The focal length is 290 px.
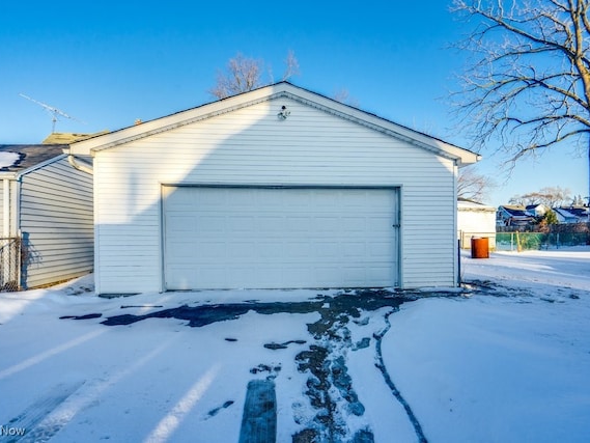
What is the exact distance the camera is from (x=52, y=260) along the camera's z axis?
7735 millimetres

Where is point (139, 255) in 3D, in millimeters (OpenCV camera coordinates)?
(-3094, 678, 5920)

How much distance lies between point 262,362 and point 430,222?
4804 mm

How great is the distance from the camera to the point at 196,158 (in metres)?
6.03

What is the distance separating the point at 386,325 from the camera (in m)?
4.06

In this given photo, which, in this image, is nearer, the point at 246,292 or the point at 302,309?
the point at 302,309

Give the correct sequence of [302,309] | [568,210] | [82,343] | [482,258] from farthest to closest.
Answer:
1. [568,210]
2. [482,258]
3. [302,309]
4. [82,343]

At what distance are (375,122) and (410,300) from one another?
3627 mm

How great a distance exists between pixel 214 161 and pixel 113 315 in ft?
10.7

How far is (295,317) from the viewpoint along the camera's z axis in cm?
444

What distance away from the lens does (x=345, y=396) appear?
248 centimetres

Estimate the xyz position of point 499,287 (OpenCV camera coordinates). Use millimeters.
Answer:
(4398, 1423, 6260)

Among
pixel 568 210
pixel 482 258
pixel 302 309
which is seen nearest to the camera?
pixel 302 309

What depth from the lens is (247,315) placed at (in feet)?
14.9

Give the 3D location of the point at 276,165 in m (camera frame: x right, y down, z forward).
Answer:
(-0.38, -1.16, 6.11)

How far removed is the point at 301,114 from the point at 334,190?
175 centimetres

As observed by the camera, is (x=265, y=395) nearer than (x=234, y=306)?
Yes

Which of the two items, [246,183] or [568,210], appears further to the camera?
[568,210]

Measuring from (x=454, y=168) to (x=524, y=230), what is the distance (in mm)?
28122

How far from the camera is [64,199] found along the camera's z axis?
27.2 ft

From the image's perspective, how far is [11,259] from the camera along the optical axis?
6.63 metres

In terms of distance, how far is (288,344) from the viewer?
348cm

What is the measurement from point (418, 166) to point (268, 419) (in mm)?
5638
